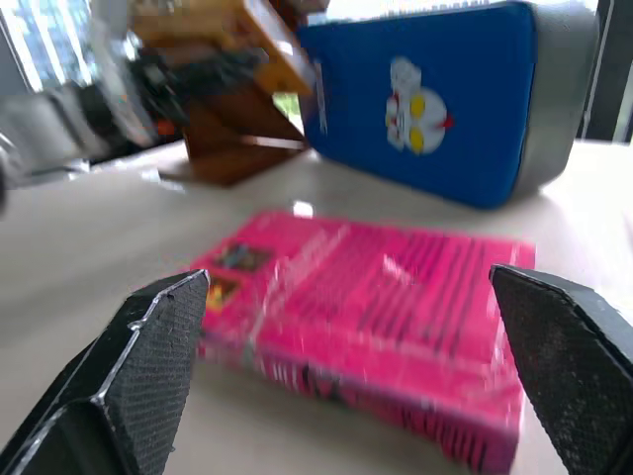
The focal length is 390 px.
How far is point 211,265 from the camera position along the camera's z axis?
25.7 cm

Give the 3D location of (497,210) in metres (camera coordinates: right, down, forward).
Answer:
(0.150, -0.021, 0.315)

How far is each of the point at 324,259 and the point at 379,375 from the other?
0.100 m

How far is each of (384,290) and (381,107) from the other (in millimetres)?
239

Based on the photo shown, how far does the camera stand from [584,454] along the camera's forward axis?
65mm

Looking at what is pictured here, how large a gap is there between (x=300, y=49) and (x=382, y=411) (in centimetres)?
39.6

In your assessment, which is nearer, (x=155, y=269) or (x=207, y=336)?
(x=207, y=336)

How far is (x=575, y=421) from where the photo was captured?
0.221ft

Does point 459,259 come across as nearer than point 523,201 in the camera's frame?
Yes

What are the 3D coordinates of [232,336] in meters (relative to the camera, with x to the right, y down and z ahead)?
(-0.038, 0.049, 0.190)

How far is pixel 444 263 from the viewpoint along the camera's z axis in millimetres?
219

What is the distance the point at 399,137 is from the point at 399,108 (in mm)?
27

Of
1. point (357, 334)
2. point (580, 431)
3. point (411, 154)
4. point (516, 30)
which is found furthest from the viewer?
point (411, 154)

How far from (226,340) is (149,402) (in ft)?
0.412

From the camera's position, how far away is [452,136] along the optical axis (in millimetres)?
328

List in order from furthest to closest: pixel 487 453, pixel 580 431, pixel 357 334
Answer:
pixel 357 334
pixel 487 453
pixel 580 431

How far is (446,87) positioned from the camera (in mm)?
318

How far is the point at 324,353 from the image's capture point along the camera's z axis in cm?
17.1

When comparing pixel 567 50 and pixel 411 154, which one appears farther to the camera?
pixel 411 154

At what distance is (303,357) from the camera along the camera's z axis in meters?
0.171

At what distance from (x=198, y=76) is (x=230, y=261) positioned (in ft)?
0.538

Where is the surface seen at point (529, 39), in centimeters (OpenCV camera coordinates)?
(14.5, -13.1, 25.7)

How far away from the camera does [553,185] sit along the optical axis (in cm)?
33.8
